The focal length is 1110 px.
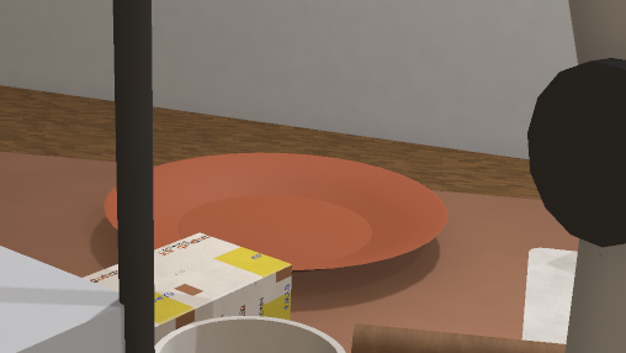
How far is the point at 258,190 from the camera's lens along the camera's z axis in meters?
0.854

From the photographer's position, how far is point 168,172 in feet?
2.776

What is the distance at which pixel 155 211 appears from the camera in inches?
31.10

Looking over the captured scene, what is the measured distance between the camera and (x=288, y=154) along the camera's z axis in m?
0.891

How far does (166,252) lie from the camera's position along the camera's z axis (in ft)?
1.801

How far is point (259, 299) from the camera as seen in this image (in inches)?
20.75

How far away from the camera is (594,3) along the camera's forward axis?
1.193ft

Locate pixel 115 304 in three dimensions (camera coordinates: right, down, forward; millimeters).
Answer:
(-56, 36, 308)

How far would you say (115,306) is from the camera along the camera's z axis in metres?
0.306

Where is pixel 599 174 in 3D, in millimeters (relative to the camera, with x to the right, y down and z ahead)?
(92, -1, 360)

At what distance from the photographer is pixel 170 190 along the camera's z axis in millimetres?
827
